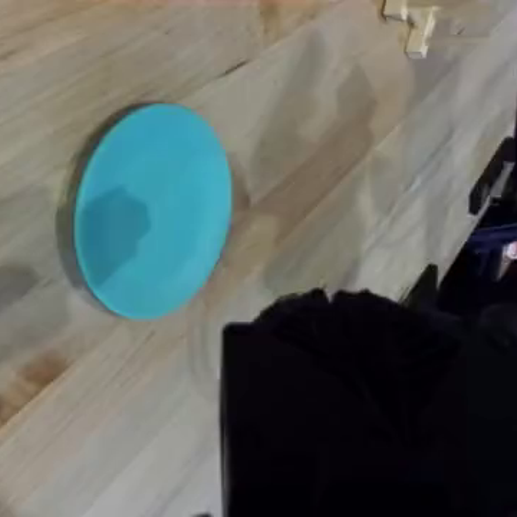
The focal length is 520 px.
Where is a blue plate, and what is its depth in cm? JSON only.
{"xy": [152, 208], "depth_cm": 27.9}
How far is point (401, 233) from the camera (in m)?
0.59
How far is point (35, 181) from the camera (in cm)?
22.6
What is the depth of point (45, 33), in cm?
21.5
